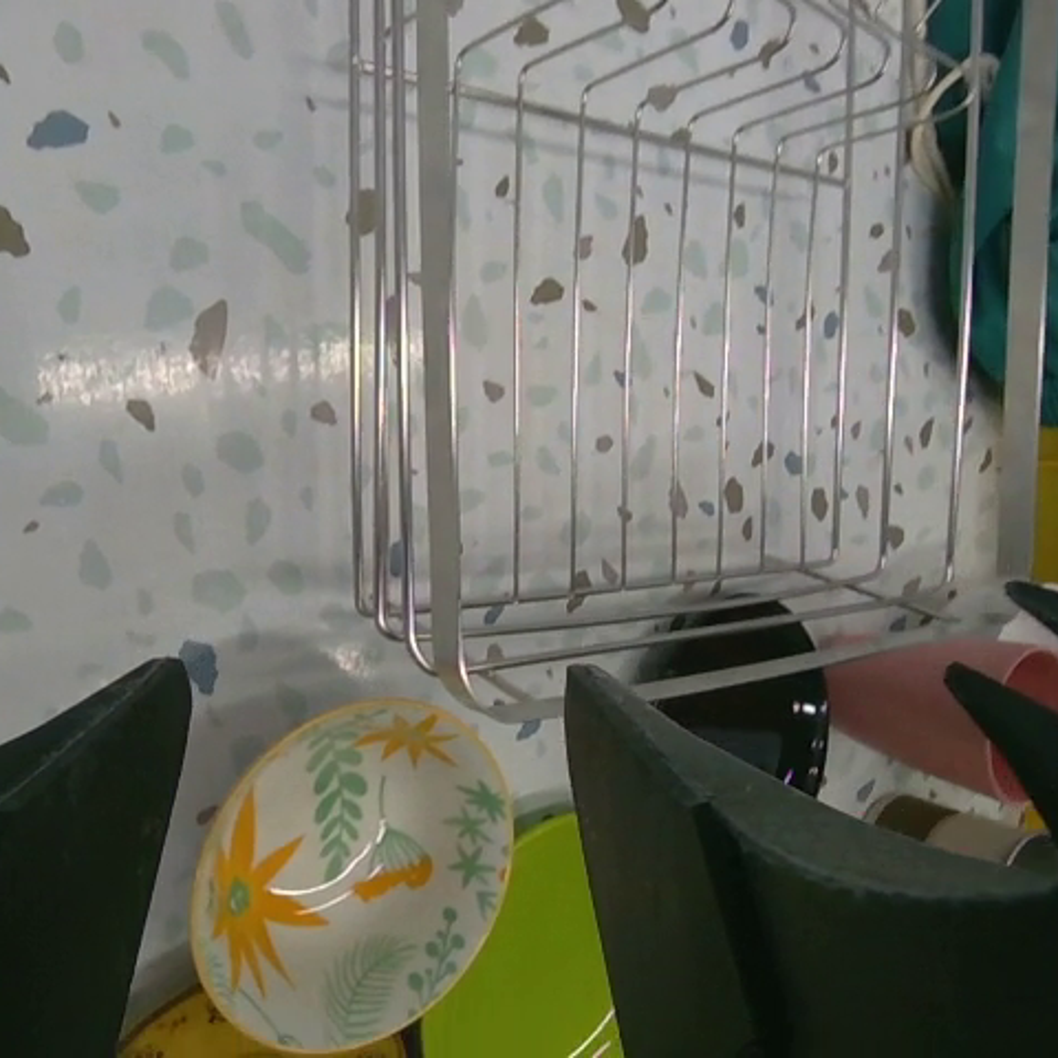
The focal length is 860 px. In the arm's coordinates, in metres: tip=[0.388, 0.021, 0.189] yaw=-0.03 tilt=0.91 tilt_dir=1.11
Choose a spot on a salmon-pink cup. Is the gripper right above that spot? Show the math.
Salmon-pink cup: pixel (889, 699)
Where the gripper would land: (155, 585)
Gap right in the image ≈ 0.369 m
Gap up in the image ≈ -0.074 m
Image right, in the arm's axes = (cos(yaw), sin(yaw)) = (cos(-0.03), sin(-0.03)) = (1.000, -0.030)
Image up, in the arm's axes = (-sin(yaw), cos(yaw)) = (0.030, 1.000)
Move = gap right × image right + gap up × image up = 0.369 × (1.000, -0.030) + (-0.074) × (0.030, 1.000) = (0.367, -0.085) m
Target = tip + move = (0.388, 0.021) + (0.367, -0.085) = (0.755, -0.064) m
Distance to move = √(0.367² + (-0.085)²) = 0.377 m
Lined up (within 0.02 m)? 0.377 ≥ 0.02, so no
